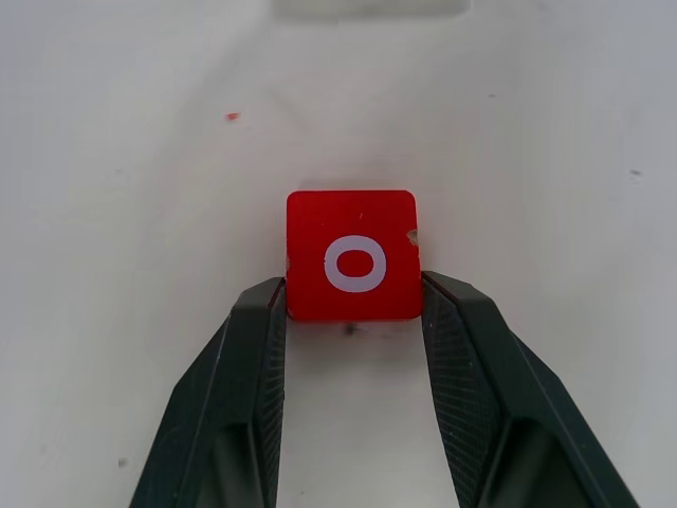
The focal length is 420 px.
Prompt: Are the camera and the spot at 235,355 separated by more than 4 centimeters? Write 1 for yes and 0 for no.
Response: 1

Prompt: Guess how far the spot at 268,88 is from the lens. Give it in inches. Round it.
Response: 5 inches

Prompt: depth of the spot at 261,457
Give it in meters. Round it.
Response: 0.06 meters

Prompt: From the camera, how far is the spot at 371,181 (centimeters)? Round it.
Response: 12 centimeters

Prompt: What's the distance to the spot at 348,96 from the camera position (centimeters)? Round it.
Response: 13 centimeters

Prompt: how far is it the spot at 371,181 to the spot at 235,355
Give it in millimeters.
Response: 71 millimeters

